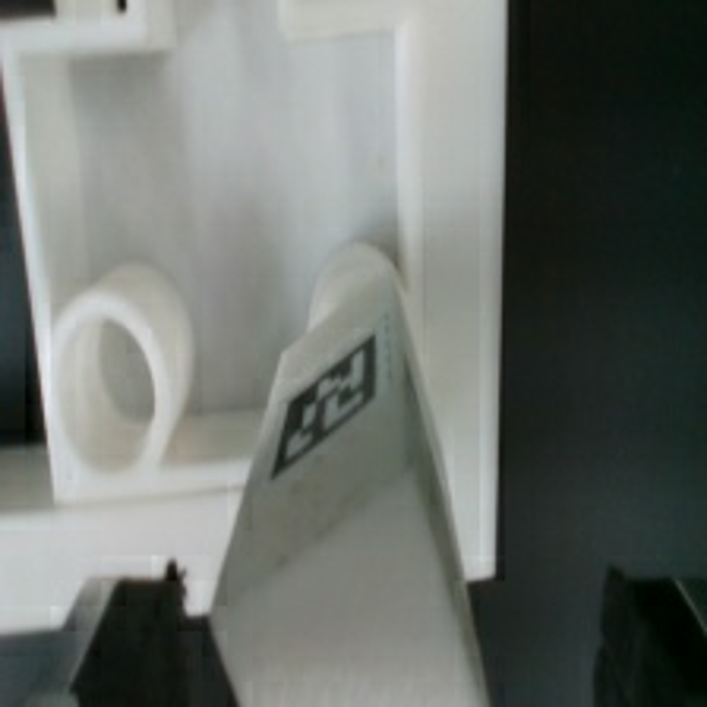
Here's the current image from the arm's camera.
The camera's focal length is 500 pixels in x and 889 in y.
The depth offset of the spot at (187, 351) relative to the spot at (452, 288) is 24 millimeters.
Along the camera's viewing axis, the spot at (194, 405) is 174 millimeters out.
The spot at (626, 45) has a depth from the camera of 161 millimeters.
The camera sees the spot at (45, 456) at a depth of 165 millimeters.
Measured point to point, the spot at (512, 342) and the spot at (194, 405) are 112 millimeters apart.
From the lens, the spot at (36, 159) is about 139 millimeters away.
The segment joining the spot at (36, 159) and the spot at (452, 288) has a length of 118 millimeters.
